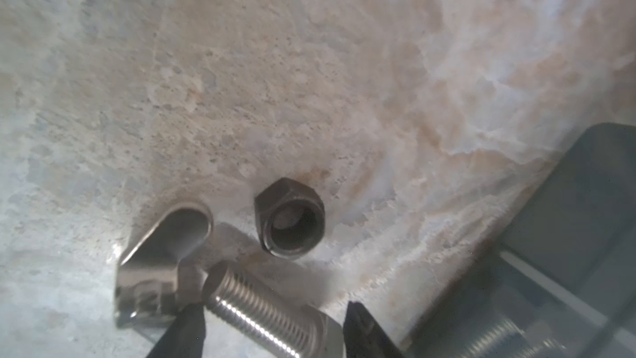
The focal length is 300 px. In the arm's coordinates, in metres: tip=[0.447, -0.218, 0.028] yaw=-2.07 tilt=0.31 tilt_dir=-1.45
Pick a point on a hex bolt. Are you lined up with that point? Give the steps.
Hex bolt: at (300, 334)
Going straight down, the gripper lands at: (269, 307)
Error right in the picture ~ 0.010 m
Error up in the picture ~ -0.010 m
Picture right, in the arm's axes = (cos(yaw), sin(yaw)) = (cos(-2.07), sin(-2.07)) = (-0.479, -0.878)
Picture up, in the arm's axes = (-sin(yaw), cos(yaw)) = (0.878, -0.479)
Move = error right * picture right + error up * picture up = 0.010 * (-0.479, -0.878) + (-0.010) * (0.878, -0.479) = (-0.014, -0.004) m
New position = tip + move = (0.447, -0.218) + (-0.014, -0.004) = (0.433, -0.222) m
Length of the move = sqrt((-0.014)**2 + (-0.004)**2) = 0.015 m
Lined up (within 0.02 m)? 0.015 < 0.02, so yes
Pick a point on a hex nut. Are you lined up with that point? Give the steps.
Hex nut: at (288, 205)
Going straight down, the gripper lands at: (269, 307)
Error right in the picture ~ 0.006 m
Error up in the picture ~ 0.032 m
Picture right, in the arm's axes = (cos(yaw), sin(yaw)) = (cos(-2.07), sin(-2.07)) = (-0.479, -0.878)
Picture up, in the arm's axes = (-sin(yaw), cos(yaw)) = (0.878, -0.479)
Move = error right * picture right + error up * picture up = 0.006 * (-0.479, -0.878) + 0.032 * (0.878, -0.479) = (0.025, -0.021) m
New position = tip + move = (0.447, -0.218) + (0.025, -0.021) = (0.472, -0.239) m
Length of the move = sqrt(0.025**2 + (-0.021)**2) = 0.033 m
Lined up (within 0.02 m)? 0.033 >= 0.02, so no
